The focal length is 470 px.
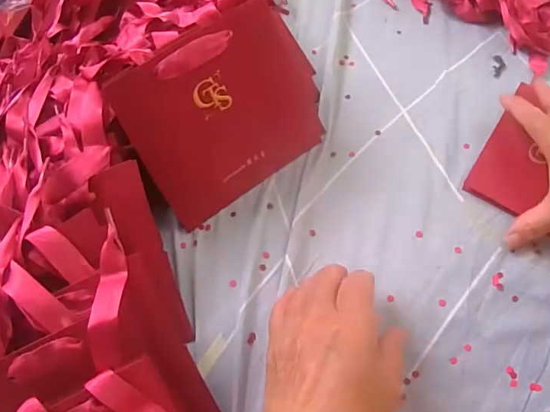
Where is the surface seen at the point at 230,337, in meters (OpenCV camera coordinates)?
(-0.035, 0.094, 0.334)

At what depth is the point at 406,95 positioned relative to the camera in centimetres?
41.9

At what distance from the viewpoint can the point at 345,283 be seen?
282 mm

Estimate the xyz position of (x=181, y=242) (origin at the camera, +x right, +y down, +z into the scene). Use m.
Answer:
(-0.077, 0.029, 0.377)

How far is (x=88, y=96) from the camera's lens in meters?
0.348

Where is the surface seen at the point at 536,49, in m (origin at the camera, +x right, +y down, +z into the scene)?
(0.267, -0.172, 0.421)

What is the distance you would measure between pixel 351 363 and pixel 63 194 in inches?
9.01

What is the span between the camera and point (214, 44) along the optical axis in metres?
0.324

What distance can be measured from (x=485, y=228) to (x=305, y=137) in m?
0.170

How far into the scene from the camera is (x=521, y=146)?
14.35 inches

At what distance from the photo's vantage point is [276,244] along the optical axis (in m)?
0.364

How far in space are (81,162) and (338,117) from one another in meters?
0.225

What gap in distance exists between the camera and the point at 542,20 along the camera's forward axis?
1.379ft

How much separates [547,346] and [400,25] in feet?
1.174

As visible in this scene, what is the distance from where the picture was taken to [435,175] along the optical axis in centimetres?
37.4

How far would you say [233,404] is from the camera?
0.308 m
